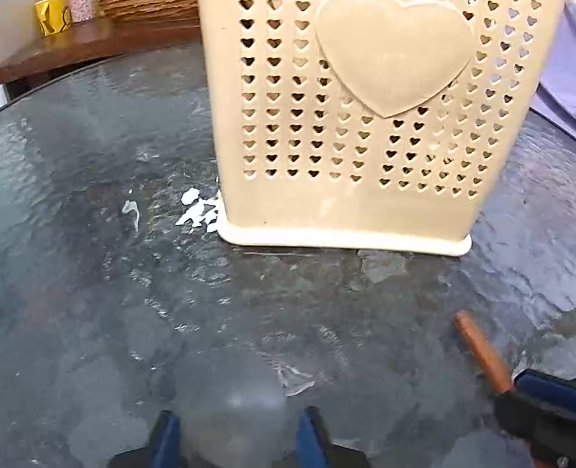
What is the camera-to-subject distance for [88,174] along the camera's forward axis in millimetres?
237

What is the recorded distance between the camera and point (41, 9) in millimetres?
733

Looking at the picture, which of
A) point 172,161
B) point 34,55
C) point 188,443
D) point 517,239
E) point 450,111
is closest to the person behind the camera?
point 188,443

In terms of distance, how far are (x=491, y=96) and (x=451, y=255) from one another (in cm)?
9.0

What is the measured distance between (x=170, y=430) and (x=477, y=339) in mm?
127

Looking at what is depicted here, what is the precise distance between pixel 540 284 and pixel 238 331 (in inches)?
6.72

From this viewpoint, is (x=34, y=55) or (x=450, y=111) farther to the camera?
(x=34, y=55)

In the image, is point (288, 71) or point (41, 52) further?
point (41, 52)

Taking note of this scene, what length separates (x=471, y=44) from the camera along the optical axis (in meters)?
0.121

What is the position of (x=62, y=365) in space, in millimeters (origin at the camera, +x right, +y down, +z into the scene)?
(-90, 50, 131)

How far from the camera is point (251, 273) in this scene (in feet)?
0.576

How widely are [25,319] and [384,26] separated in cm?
18.9

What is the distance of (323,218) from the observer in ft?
0.591

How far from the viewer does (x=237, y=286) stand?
0.169 m

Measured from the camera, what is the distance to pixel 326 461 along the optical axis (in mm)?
83

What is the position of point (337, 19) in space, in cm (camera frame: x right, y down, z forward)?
(1.8, -7.3, 11.8)

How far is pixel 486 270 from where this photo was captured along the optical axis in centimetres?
19.2
